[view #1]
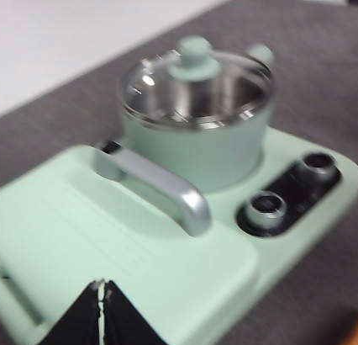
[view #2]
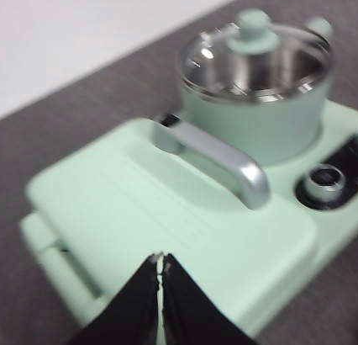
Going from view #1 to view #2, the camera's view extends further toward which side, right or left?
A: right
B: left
B: left

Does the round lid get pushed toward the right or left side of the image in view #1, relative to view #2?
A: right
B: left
B: left

